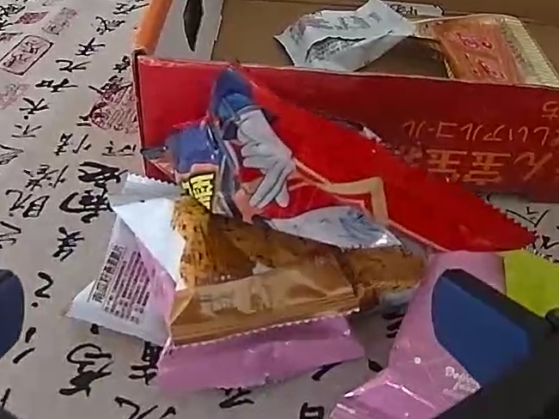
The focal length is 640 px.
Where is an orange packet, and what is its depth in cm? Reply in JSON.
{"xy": [491, 51], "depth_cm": 36.7}
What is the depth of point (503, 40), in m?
0.376
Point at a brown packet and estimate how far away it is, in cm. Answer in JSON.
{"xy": [269, 281], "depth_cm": 19.2}
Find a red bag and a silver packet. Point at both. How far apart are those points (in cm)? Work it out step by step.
Red bag: at (328, 171), depth ~ 15.8 cm
Silver packet: at (345, 33), depth ~ 39.8 cm
Offset across the image ~ 8.2 cm
Depth offset = 39.8 - 15.8 = 24.0 cm
Distance = sqrt(offset across the image**2 + depth offset**2) = sqrt(8.2**2 + 24.0**2) = 25.4 cm
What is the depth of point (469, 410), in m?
0.067
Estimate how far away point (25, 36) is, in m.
0.418
